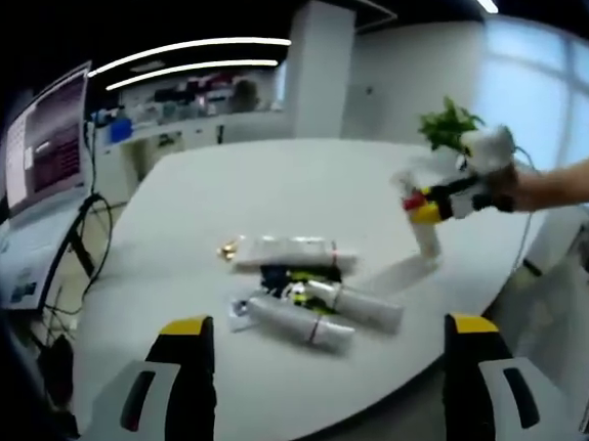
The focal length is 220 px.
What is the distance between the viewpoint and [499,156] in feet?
0.572

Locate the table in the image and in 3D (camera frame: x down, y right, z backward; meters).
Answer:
(280, 177), at (-0.128, -0.044, -0.643)

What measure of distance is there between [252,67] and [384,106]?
3377mm

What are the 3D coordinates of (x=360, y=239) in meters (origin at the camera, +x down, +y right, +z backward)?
(0.036, 0.120, -0.387)

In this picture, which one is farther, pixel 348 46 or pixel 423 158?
pixel 348 46

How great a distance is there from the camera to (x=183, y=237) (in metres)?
0.379

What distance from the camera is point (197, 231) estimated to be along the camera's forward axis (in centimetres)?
39.7

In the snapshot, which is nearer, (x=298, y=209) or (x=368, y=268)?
(x=368, y=268)

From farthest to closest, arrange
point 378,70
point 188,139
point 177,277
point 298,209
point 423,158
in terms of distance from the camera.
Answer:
1. point 378,70
2. point 188,139
3. point 423,158
4. point 298,209
5. point 177,277

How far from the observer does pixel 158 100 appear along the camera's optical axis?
3.646 m

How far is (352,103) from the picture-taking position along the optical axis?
319.2cm

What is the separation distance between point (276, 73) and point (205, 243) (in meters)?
5.406

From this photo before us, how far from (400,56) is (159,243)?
3318 mm

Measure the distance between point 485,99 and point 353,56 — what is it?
7.865 ft

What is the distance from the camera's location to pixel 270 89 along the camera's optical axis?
4642 millimetres

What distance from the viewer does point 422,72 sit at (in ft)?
6.190

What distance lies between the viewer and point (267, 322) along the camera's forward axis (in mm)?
220

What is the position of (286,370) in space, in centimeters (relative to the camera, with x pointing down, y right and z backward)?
(15.6, -1.3, -18.7)
